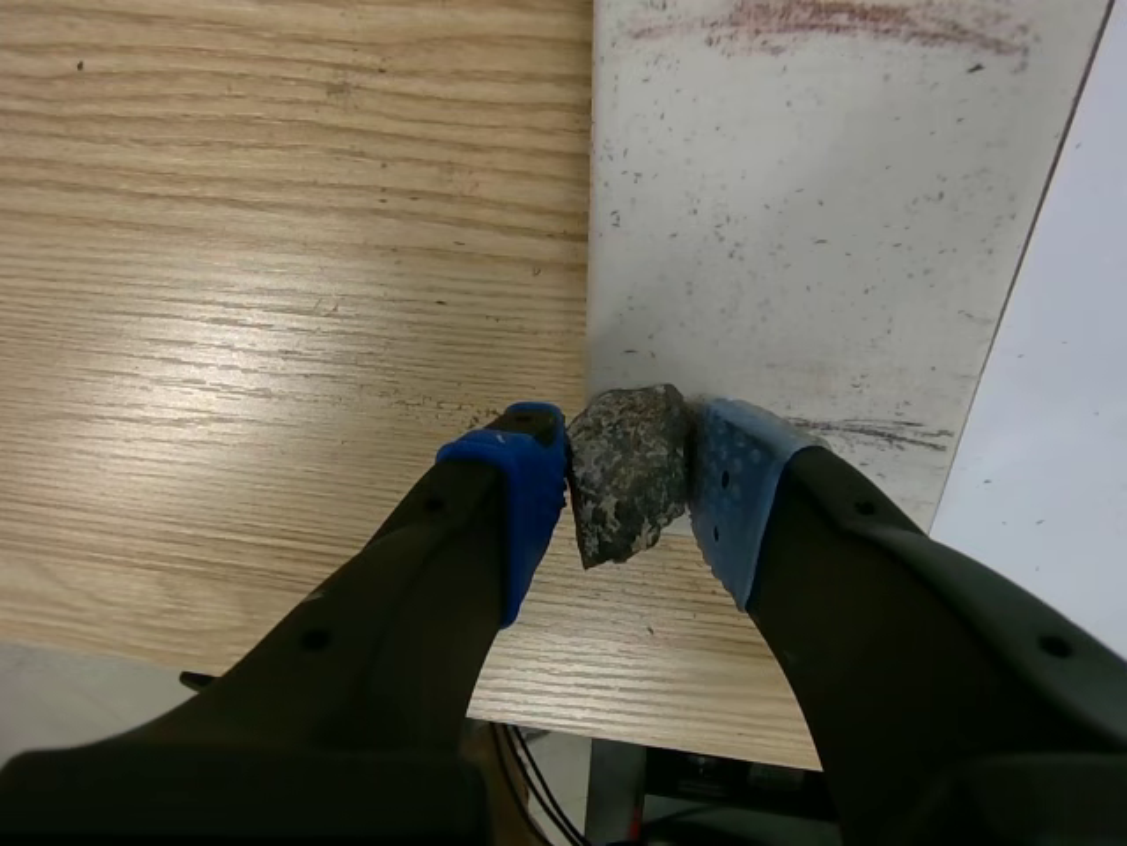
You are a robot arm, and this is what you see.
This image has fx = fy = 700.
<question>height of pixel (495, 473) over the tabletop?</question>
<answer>1.0 in.</answer>
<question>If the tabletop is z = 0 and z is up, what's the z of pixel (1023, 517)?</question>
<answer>0.0 in.</answer>
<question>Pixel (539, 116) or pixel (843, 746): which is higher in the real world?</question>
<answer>Pixel (843, 746).</answer>
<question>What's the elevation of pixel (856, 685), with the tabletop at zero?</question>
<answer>1.7 in.</answer>
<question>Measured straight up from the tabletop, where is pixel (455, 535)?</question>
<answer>1.7 in.</answer>
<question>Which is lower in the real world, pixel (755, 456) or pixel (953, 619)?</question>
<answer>Pixel (755, 456).</answer>
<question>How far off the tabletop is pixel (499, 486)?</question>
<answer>1.0 in.</answer>
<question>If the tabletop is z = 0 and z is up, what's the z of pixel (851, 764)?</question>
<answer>1.9 in.</answer>
